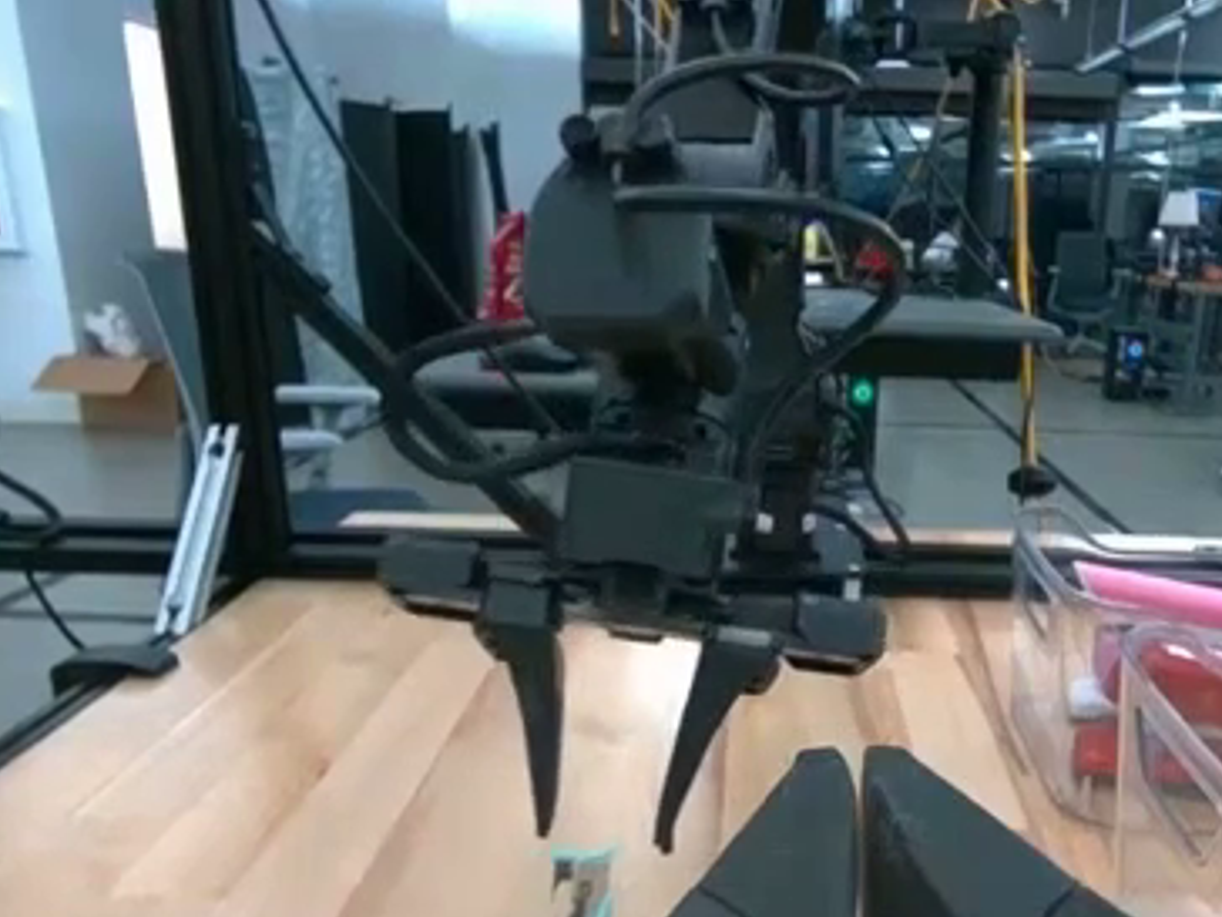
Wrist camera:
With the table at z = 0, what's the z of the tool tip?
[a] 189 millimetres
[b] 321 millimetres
a
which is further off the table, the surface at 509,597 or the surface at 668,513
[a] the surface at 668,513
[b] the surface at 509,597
a
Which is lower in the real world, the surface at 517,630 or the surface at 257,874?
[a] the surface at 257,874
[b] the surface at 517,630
a
